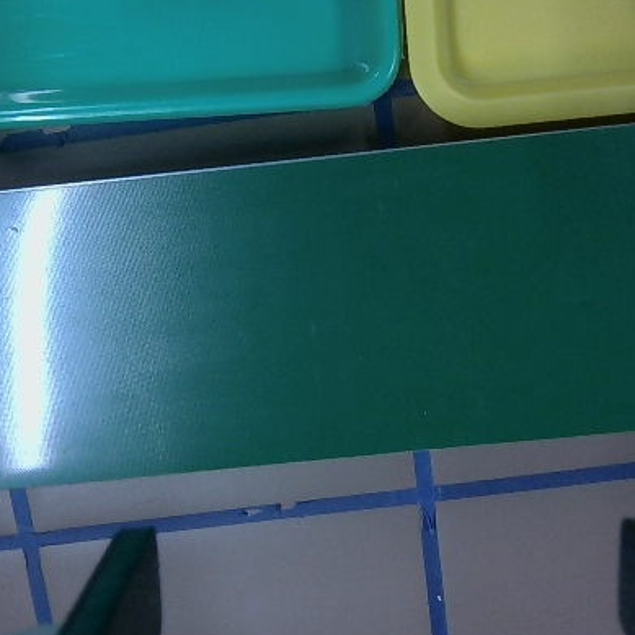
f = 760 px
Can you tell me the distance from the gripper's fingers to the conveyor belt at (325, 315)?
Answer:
21.2 centimeters
